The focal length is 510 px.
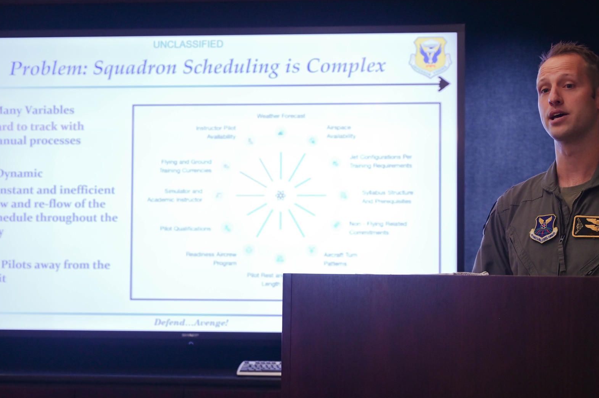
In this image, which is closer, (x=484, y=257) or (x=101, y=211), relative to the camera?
(x=484, y=257)

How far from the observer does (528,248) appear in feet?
5.23

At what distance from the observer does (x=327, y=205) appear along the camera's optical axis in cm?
247

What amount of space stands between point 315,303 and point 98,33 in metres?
2.30

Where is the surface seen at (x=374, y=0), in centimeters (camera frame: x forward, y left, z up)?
(279, -41, 108)

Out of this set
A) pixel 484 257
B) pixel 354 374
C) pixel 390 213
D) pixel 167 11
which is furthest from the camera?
pixel 167 11

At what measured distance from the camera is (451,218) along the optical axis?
7.84 ft

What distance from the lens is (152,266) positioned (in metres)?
2.51

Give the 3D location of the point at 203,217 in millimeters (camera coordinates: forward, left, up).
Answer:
(2510, 462, -91)

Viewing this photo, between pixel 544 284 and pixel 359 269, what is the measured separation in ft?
5.56

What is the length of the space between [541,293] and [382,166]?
1725 millimetres

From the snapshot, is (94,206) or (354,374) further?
(94,206)

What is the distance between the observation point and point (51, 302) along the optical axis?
2.54 metres

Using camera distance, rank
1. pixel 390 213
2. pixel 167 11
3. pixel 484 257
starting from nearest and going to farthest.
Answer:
pixel 484 257 < pixel 390 213 < pixel 167 11

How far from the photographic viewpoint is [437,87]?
2448mm

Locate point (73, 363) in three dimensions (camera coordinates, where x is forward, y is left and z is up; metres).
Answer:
(2.63, 1.13, -0.83)

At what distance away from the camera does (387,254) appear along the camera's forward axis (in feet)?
7.88

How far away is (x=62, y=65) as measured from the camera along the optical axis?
2.64 meters

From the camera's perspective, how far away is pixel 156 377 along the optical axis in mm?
2251

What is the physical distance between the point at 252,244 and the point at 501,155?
1.38 m

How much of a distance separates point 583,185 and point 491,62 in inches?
54.2

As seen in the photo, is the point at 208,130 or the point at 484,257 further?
the point at 208,130

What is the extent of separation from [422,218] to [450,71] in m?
0.72
